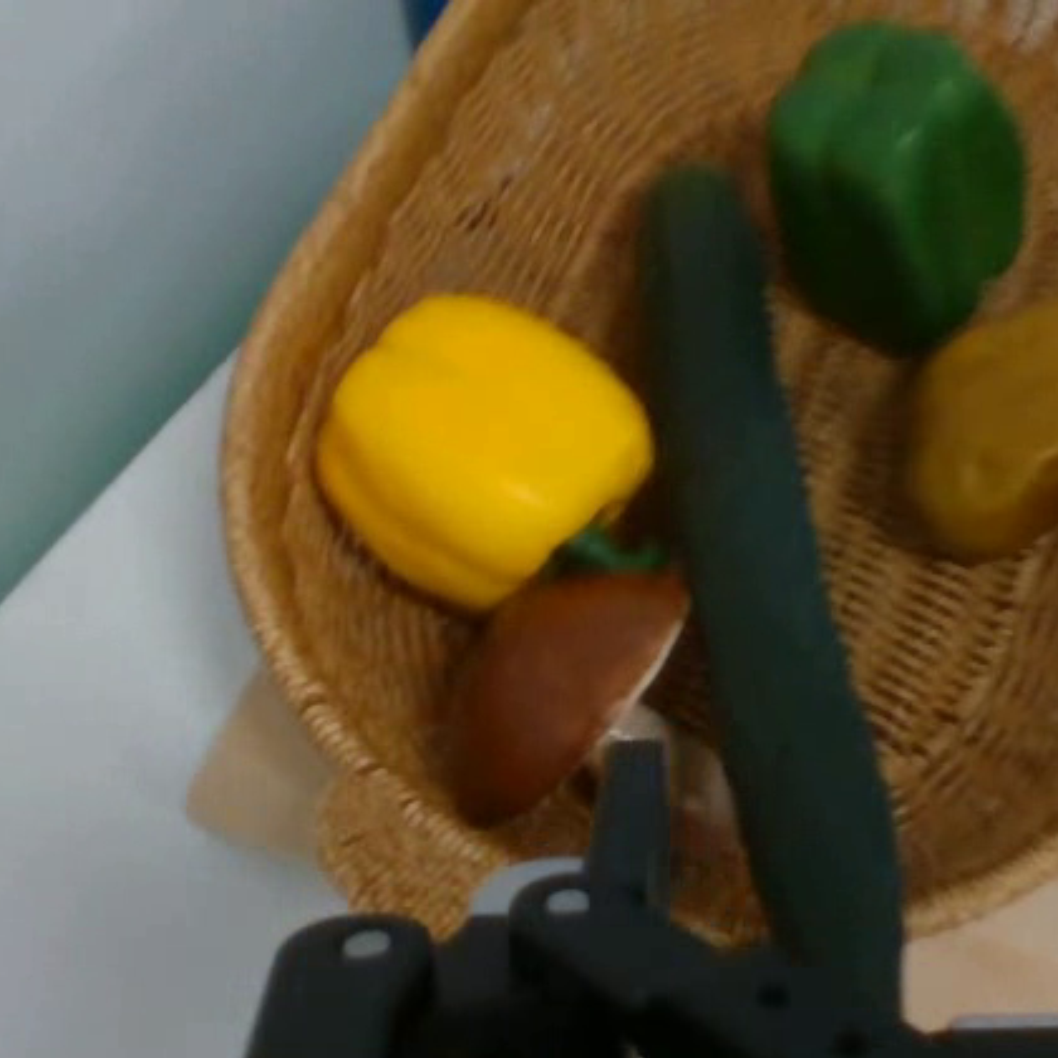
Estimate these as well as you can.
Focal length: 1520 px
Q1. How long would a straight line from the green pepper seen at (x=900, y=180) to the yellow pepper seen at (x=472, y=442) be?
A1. My estimate is 6 in.

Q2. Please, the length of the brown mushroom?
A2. About 3 in.

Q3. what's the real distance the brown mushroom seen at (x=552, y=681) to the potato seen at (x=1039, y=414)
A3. About 6 in, straight-line.

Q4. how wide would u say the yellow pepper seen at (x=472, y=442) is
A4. Around 3 in across.

